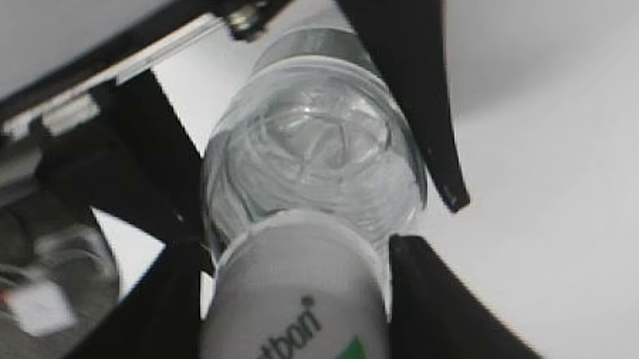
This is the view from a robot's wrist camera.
The cap seen at (297,346) sits 1.7 cm from the gripper's fingertips.
